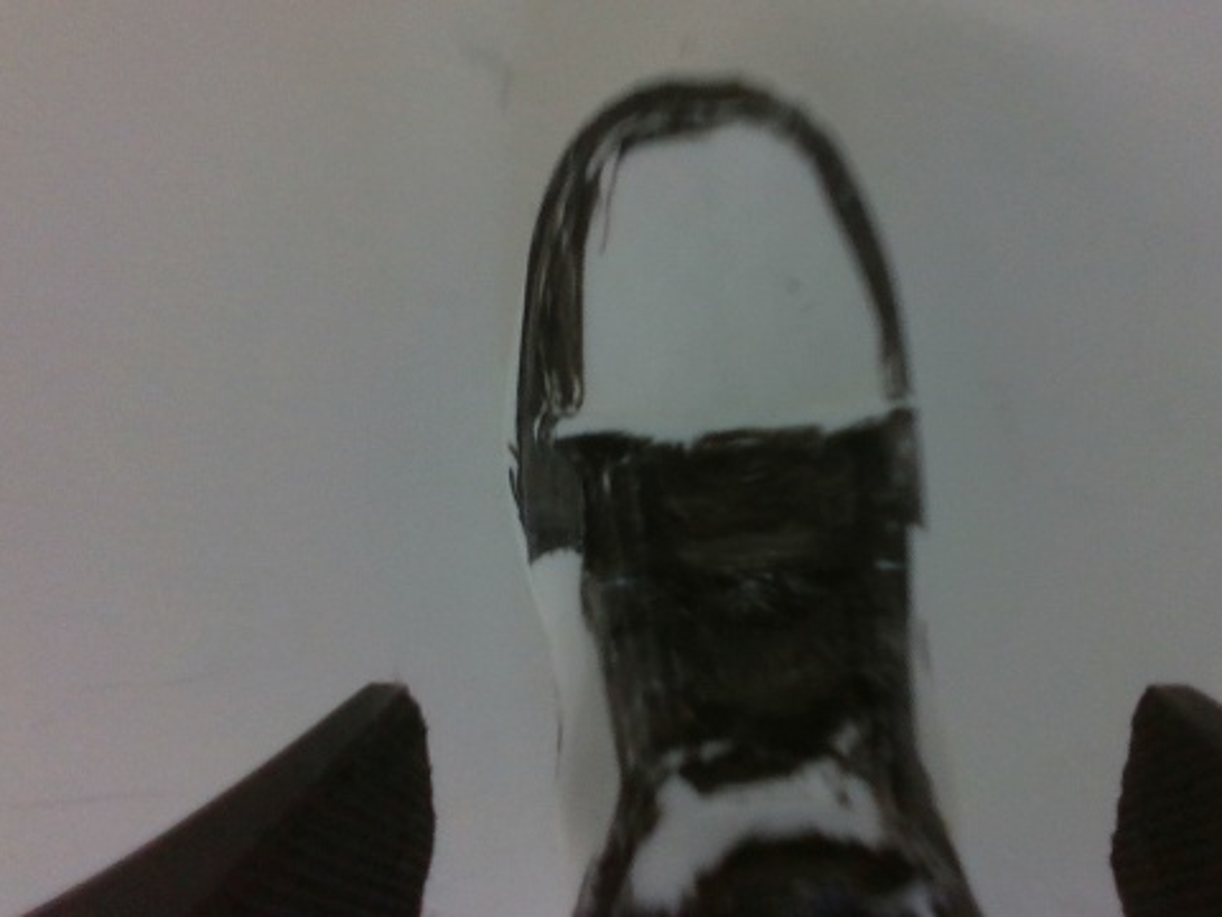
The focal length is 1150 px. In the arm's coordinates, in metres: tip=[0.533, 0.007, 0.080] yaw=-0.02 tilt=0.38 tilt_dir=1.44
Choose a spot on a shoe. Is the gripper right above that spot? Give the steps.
Shoe: at (719, 436)
Spot straight below the gripper: (781, 761)
Error right in the image ≈ -0.006 m
Error up in the image ≈ 0.034 m
Image right, in the arm's axes = (cos(yaw), sin(yaw)) = (cos(-0.02), sin(-0.02)) = (1.000, -0.020)
Image up, in the arm's axes = (-sin(yaw), cos(yaw)) = (0.020, 1.000)
Move = error right · image right + error up · image up = -0.006 · (1.000, -0.020) + 0.034 · (0.020, 1.000) = (-0.005, 0.034) m
New position = tip + move = (0.533, 0.007) + (-0.005, 0.034) = (0.528, 0.041) m
Distance to move = √((-0.005)² + 0.034²) = 0.034 m
Lined up (within 0.02 m)? 0.034 ≥ 0.02, so no
